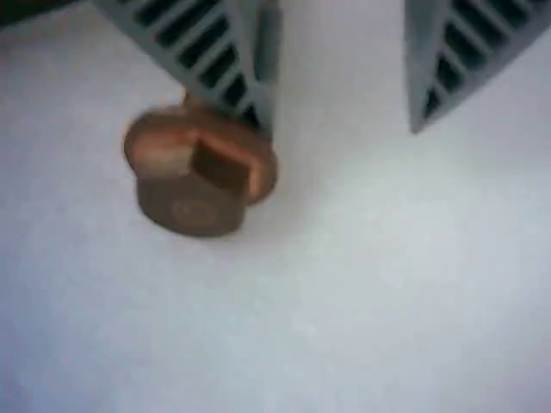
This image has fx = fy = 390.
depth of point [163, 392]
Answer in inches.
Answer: Approximately 7.1 inches.
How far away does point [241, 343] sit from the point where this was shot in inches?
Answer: The depth is 6.7 inches.
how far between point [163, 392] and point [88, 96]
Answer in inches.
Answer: About 5.3 inches apart.
